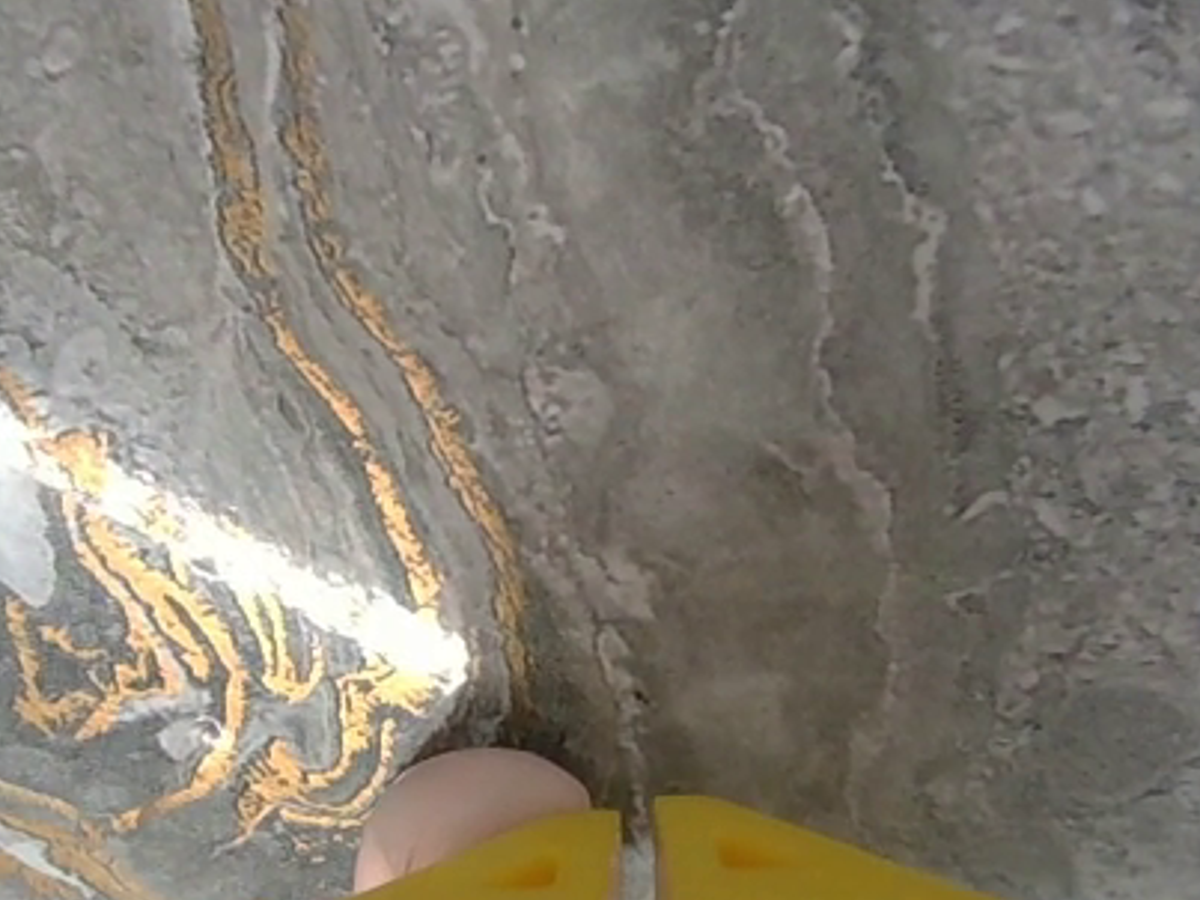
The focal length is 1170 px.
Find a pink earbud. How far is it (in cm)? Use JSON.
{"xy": [460, 812], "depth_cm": 9.1}
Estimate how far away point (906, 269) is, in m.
0.083
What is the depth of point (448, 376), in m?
0.089
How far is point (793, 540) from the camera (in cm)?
9.0
